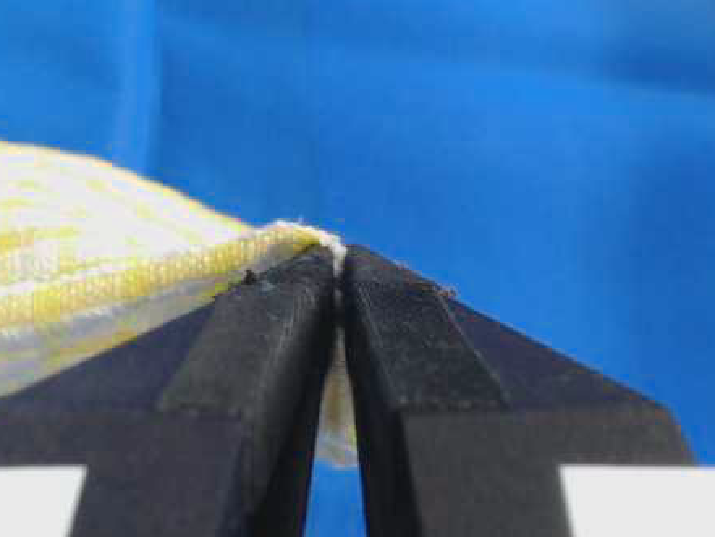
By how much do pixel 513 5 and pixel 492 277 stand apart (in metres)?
0.10

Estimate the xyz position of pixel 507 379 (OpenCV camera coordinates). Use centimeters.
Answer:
(1.3, 0.9, 8.9)

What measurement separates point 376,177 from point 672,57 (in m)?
0.12

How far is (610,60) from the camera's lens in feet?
1.09

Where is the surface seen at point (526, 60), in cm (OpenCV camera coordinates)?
(5.3, -6.5, 32.2)

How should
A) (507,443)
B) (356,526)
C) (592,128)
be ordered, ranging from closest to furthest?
(507,443) < (356,526) < (592,128)

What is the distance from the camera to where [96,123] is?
269 millimetres

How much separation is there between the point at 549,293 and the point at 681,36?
117 millimetres

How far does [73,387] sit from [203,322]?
2.3 centimetres

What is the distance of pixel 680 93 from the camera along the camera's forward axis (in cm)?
33.6

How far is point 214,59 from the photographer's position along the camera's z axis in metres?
0.29

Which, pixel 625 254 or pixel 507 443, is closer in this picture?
pixel 507 443

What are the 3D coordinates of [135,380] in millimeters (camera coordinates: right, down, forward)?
(-19, 10, 87)

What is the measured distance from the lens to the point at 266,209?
0.897 ft

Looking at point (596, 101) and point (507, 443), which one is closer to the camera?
point (507, 443)

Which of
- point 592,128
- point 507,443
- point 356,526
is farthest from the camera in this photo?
point 592,128

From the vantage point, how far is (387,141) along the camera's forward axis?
29.4 centimetres

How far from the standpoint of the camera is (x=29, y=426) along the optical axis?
0.252 ft

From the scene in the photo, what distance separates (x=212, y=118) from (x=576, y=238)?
0.360ft

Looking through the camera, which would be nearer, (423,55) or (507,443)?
(507,443)

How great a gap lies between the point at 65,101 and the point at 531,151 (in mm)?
135

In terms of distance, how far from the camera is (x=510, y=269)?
0.29 metres

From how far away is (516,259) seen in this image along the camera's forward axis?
0.29 m
